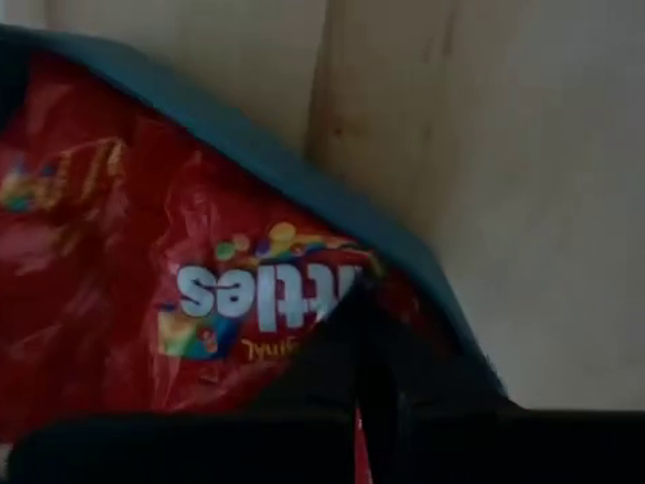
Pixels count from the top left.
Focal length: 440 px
The estimated depth of the red candy at (164, 303) from the camera is 102 millimetres.
From the lens, the surface at (249, 330) is about 100 millimetres away.
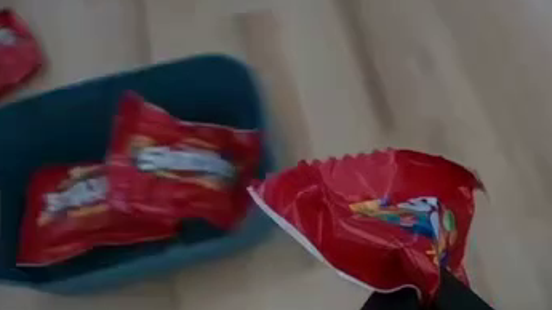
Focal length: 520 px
The estimated depth of the red candy packet at (373, 219) from the camera is 96 millimetres.
From the lens, the surface at (495, 35) is about 348 millimetres away.
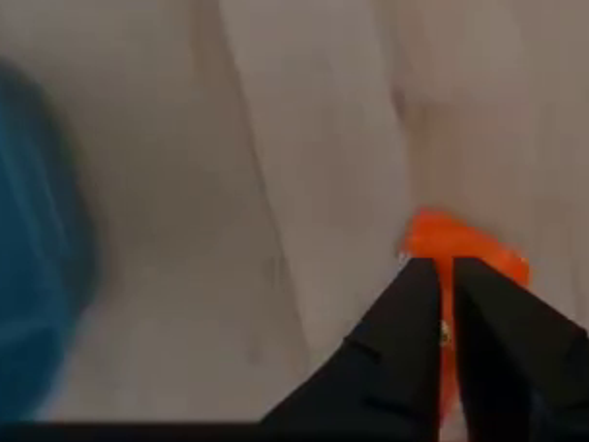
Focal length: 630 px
The estimated depth of the orange candy at (456, 243) from the camera is 201 millimetres.
From the lens, the surface at (59, 189) is about 206 millimetres away.
